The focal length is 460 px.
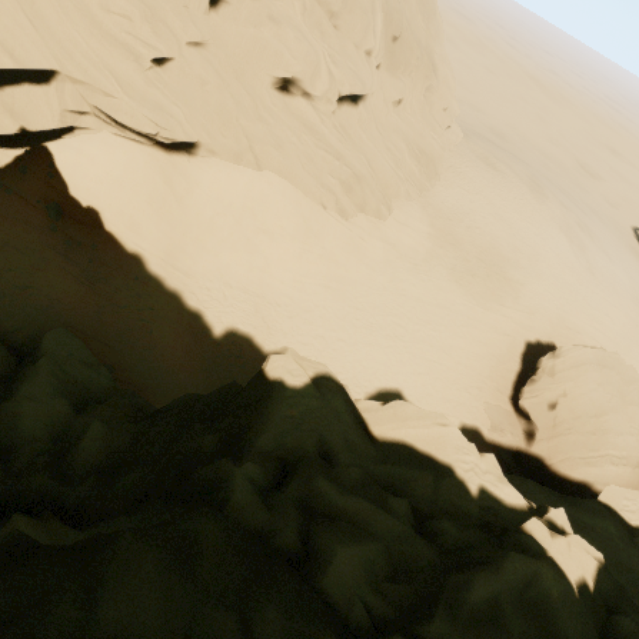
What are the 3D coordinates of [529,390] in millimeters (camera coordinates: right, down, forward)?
(12872, 4486, 29722)

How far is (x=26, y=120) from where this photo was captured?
16.9 m

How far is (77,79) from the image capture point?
17.5 m

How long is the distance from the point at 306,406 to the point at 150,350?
1162 centimetres

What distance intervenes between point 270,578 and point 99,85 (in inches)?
777

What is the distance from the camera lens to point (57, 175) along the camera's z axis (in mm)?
18834

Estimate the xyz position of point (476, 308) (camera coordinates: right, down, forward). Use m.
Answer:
(10.47, -0.73, 32.19)

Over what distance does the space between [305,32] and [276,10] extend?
6.00 feet

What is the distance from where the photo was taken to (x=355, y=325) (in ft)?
88.0

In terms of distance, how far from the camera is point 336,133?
1098 inches

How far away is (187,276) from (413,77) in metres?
22.7

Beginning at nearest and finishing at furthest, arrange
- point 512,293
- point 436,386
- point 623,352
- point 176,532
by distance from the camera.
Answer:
point 176,532
point 436,386
point 512,293
point 623,352

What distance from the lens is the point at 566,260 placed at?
141 feet

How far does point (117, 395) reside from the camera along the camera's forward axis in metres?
13.4

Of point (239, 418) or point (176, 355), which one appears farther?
point (176, 355)

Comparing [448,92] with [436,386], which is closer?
[436,386]

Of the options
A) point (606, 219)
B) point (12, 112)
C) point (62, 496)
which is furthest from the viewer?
point (606, 219)

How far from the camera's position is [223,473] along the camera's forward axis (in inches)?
299

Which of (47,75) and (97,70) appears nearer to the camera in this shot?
(47,75)

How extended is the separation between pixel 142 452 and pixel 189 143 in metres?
17.4

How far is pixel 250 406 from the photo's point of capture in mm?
9333

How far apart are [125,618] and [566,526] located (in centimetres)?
917

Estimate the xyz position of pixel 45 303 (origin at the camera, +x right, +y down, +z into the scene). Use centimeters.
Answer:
(-1023, -57, 1610)
